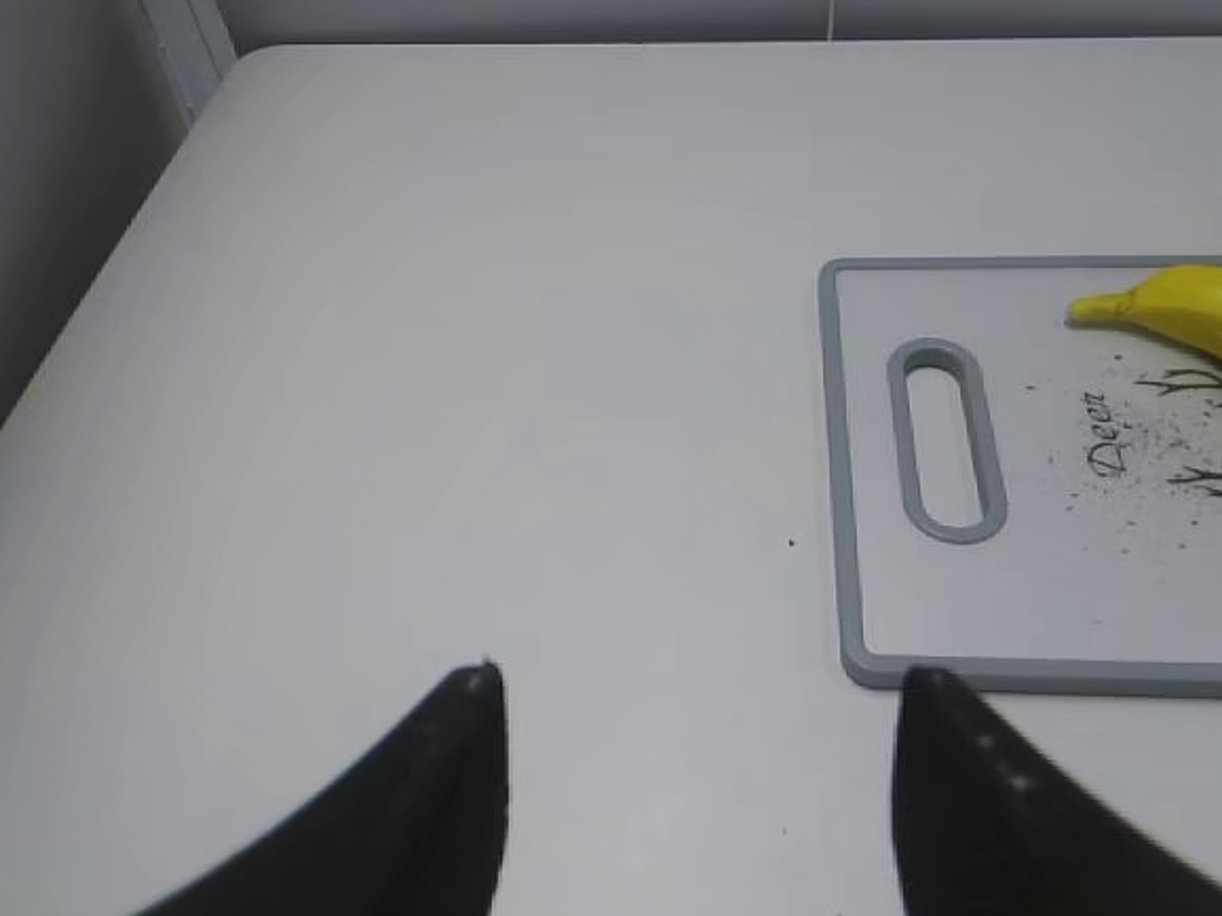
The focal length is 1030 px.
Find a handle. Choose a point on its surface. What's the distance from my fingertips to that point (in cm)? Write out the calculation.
Where the fingertips would meet: at (701, 748), depth ≈ 12.0 cm
Handle: at (940, 353), depth ≈ 46.5 cm
Forward = object depth - fingertip depth = 46.5 - 12.0 = 34.5 cm
Right of the fingertips ≈ 11.3 cm
Down from the fingertips ≈ -8.4 cm
Straight-line distance = √(forward² + right² + down²) = √(34.5² + 11.3² + (-8.4)²) = 37.3 cm
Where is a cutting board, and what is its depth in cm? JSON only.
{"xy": [1047, 532], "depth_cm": 40.0}
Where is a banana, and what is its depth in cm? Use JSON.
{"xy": [1220, 311], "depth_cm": 43.6}
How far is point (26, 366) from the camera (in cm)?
54.9
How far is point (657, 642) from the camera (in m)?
0.383
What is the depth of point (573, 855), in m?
0.334
